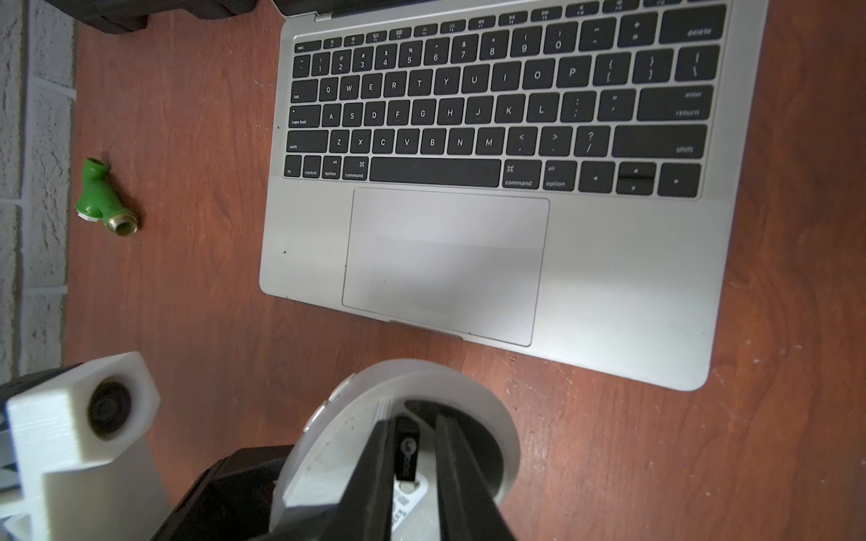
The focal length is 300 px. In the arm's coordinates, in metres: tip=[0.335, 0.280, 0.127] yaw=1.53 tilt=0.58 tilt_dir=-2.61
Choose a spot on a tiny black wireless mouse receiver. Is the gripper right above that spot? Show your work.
Tiny black wireless mouse receiver: pixel (406, 449)
Going straight down, the gripper lands at: (419, 438)
Offset right in the image ≈ 0.000 m
Offset up in the image ≈ 0.002 m
Image right, in the arm's axes = (cos(yaw), sin(yaw)) = (cos(1.53), sin(1.53)) = (0.041, 0.999)
Image up, in the arm's axes = (-sin(yaw), cos(yaw)) = (-0.999, 0.041)
Move = offset right · image right + offset up · image up = 0.000 · (0.041, 0.999) + 0.002 · (-0.999, 0.041) = (-0.002, 0.000) m
Target = tip + move = (0.335, 0.280) + (-0.002, 0.000) = (0.333, 0.280) m
Length of the move = √((-0.002)² + 0.000²) = 0.002 m
Lined up (within 0.02 m)? 0.002 < 0.02, so yes
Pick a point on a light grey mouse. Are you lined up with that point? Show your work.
Light grey mouse: pixel (467, 389)
Going straight down, the gripper lands at: (419, 438)
Offset right in the image ≈ 0.015 m
Offset up in the image ≈ 0.015 m
Image right, in the arm's axes = (cos(yaw), sin(yaw)) = (cos(1.53), sin(1.53)) = (0.041, 0.999)
Image up, in the arm's axes = (-sin(yaw), cos(yaw)) = (-0.999, 0.041)
Move = offset right · image right + offset up · image up = 0.015 · (0.041, 0.999) + 0.015 · (-0.999, 0.041) = (-0.014, 0.016) m
Target = tip + move = (0.335, 0.280) + (-0.014, 0.016) = (0.321, 0.296) m
Length of the move = √((-0.014)² + 0.016²) = 0.021 m
Lined up (within 0.02 m)? 0.021 ≥ 0.02, so no
